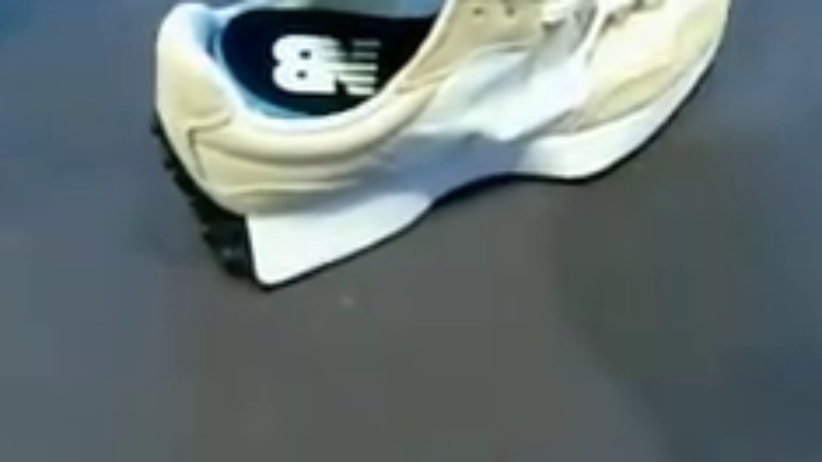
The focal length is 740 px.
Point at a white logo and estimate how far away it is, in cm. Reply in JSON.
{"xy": [313, 61], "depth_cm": 28.7}
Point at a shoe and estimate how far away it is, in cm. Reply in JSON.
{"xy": [508, 26], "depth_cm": 25.5}
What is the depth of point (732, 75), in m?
0.34
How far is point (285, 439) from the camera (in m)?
0.30
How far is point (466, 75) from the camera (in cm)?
26.1
